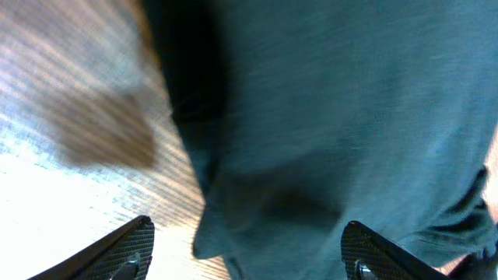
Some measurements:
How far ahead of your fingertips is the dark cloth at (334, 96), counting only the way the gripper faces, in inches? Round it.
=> 2 inches.
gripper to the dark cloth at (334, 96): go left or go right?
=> Right.
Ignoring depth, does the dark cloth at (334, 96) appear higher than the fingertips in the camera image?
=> Yes.
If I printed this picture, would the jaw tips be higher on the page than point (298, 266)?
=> Yes.
